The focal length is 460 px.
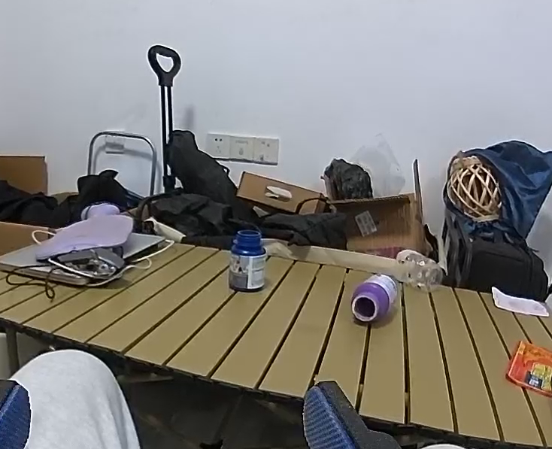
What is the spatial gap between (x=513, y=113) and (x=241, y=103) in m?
0.93

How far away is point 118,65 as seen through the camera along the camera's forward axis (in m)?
1.61

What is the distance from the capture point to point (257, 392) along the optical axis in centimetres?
50.2

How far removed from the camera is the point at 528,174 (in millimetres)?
1212

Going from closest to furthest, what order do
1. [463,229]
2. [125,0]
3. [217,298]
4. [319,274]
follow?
1. [217,298]
2. [319,274]
3. [463,229]
4. [125,0]

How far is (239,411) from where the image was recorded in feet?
2.22

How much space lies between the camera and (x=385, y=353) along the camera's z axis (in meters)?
0.62

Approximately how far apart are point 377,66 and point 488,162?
1.518 ft

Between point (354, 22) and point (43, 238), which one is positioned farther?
point (354, 22)

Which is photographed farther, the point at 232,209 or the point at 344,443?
the point at 232,209

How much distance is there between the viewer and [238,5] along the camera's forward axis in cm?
148.6

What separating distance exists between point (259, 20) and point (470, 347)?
4.105 ft

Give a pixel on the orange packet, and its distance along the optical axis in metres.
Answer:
[543, 365], 0.603 metres

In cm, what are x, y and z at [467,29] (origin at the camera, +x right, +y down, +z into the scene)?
(66.1, -63.5, 134.3)

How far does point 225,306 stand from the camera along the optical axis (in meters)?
0.73

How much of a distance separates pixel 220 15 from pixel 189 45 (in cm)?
16.0

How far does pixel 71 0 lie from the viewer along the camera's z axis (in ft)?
5.24

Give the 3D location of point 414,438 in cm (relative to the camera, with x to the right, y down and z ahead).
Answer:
(16.3, 22.6, 45.7)
